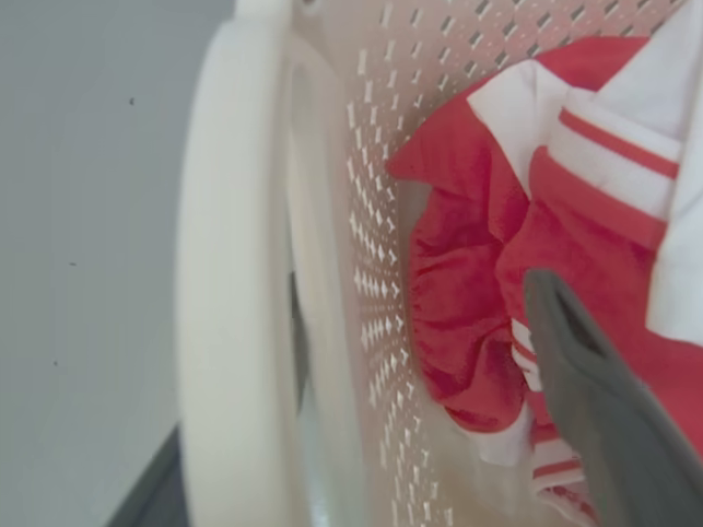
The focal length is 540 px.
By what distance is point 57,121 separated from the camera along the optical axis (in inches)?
8.46

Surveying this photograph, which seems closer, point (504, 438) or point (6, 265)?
point (504, 438)

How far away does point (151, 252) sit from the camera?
0.694 feet

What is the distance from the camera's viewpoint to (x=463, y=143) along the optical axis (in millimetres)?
157

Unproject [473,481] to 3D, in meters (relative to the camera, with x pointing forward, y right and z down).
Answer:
(0.184, 0.042, 0.074)

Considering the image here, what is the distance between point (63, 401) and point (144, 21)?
0.147 m

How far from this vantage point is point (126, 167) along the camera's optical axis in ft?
0.698

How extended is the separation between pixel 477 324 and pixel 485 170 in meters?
0.047

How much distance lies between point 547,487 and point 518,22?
0.145 meters

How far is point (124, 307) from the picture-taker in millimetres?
213

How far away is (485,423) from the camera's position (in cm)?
17.2

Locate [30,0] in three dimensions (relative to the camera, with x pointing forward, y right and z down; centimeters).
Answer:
(21.5, -12.7, -10.4)

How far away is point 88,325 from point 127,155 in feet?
0.212

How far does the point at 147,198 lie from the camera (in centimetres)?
21.2

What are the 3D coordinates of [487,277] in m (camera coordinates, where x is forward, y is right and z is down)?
(0.158, 0.041, 0.004)

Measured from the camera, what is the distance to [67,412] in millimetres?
214

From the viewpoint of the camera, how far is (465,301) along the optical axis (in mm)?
163

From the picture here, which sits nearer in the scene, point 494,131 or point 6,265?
point 494,131

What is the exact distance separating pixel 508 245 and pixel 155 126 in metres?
0.144

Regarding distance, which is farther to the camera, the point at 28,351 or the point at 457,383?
the point at 28,351

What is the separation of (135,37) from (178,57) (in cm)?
1.9
